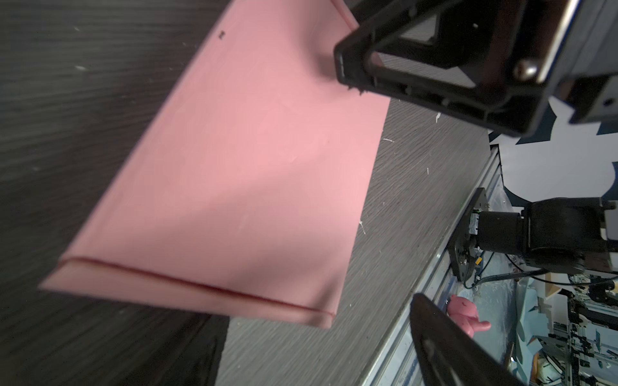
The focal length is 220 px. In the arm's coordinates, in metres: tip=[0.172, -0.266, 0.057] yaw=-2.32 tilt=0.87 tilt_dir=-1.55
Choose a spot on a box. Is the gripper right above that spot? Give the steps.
Box: pixel (250, 168)
Spot straight below the gripper: (308, 305)
Offset right in the picture ≈ -0.029 m
Offset up in the picture ≈ 0.055 m
Picture right, in the arm's axes = (cos(yaw), sin(yaw)) = (cos(-2.32), sin(-2.32)) = (-0.681, -0.732)
Picture up, in the arm's axes = (-sin(yaw), cos(yaw)) = (0.732, -0.681)
Move = offset right × picture right + offset up × picture up = -0.029 × (-0.681, -0.732) + 0.055 × (0.732, -0.681) = (0.060, -0.016) m
New position = tip + move = (0.172, -0.266) + (0.060, -0.016) = (0.232, -0.282) m
Length of the move = √(0.060² + (-0.016)²) = 0.062 m
Lined up (within 0.02 m)? 0.062 ≥ 0.02, so no
